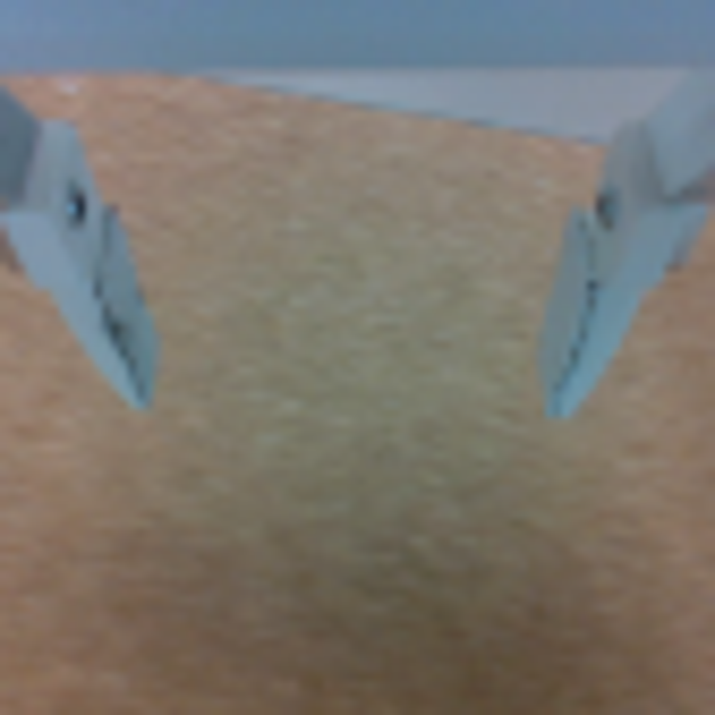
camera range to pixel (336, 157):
46.1 cm
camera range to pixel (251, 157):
44.6 cm
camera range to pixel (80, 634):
29.9 cm
